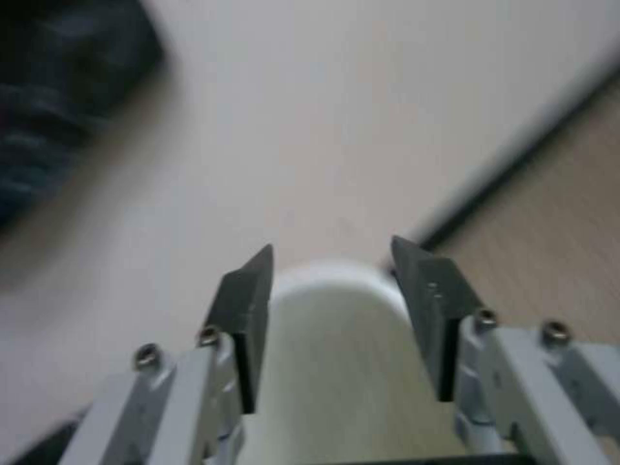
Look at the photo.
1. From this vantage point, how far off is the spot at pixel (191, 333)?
Somewhere near 49.0 cm.
